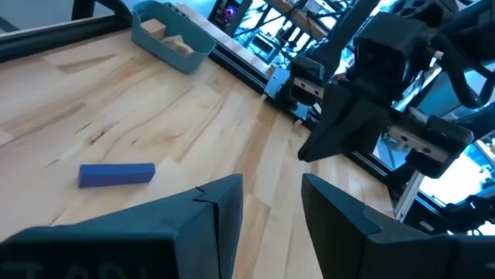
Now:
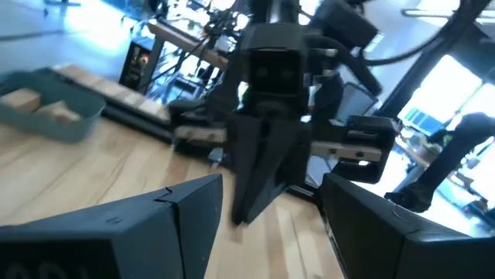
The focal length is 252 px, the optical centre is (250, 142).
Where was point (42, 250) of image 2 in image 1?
on the gripper
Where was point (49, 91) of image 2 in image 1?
[171, 24]
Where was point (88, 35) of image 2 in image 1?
out of view
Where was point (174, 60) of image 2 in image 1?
[257, 16]
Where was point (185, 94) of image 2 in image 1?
[262, 53]
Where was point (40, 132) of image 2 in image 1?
[164, 59]
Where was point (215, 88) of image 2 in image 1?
[320, 45]
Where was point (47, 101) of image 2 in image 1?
[169, 33]
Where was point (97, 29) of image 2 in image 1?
out of view
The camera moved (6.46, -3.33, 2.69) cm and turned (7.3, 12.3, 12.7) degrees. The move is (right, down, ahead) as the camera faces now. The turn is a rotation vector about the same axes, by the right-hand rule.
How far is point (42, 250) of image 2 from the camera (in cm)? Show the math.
Same point in image 1: it moves with the camera, so can't triangulate
Estimated depth ≈ 3.6 cm
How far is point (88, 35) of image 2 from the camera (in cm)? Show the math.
Same point in image 1: out of view, so can't triangulate
Estimated depth ≈ 324.8 cm
